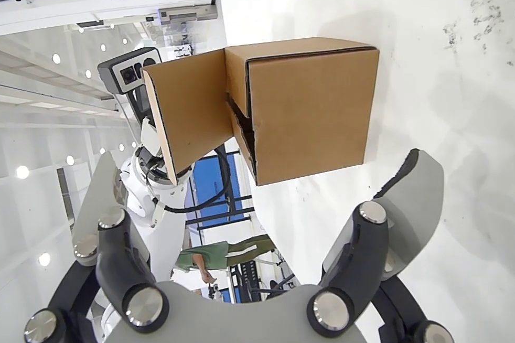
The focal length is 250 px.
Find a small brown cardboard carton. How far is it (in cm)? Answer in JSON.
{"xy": [293, 102], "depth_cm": 14.6}
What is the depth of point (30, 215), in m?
3.706
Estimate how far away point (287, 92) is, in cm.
14.3
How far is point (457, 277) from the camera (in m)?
0.115
